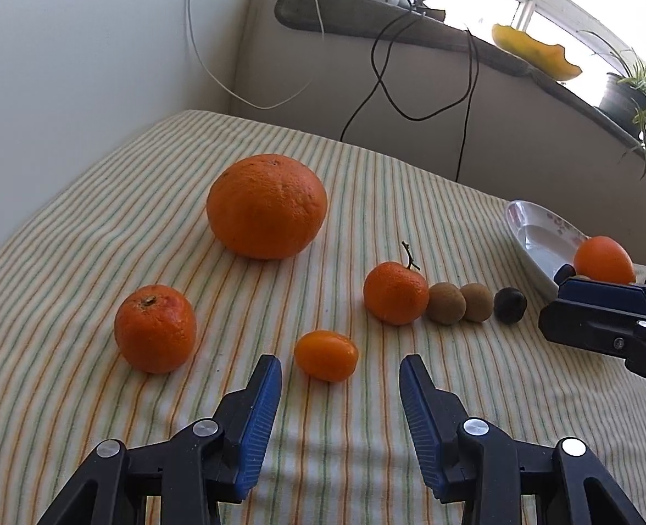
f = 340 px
**Question:** please estimate depth for the spot at (488, 379)
Measure in mm. Roughly is fine.
**Answer:** 169mm

**Question:** which of the spot at (143, 129) and the spot at (74, 295) does the camera see from farther away
**Answer:** The spot at (143, 129)

**Question:** How far apart are the spot at (454, 91) and the spot at (66, 350) in real space, point to point in mm? Roughly is fine.
**Answer:** 573mm

**Question:** how about the spot at (454, 91), is it farther than 300mm from the camera
**Answer:** Yes

**Question:** The spot at (538, 142) closer than the spot at (619, 250)?
**Answer:** No

**Question:** Tell me the distance between the camera and the spot at (66, 350). Measure in mm. Roughly is fine.
**Answer:** 124mm

**Question:** From the spot at (143, 129), how far is the spot at (488, 379) in mm? Roughly is fine.
**Answer:** 379mm

